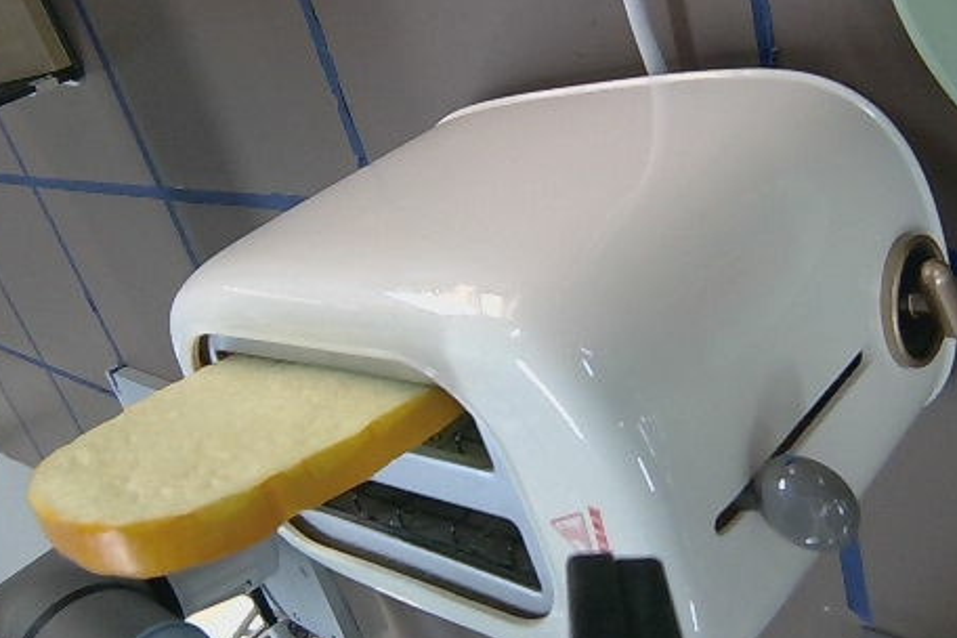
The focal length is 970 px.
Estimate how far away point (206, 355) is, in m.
0.332
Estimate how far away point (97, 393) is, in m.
1.020
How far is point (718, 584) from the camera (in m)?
0.223
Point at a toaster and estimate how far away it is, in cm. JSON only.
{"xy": [662, 284], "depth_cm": 22.8}
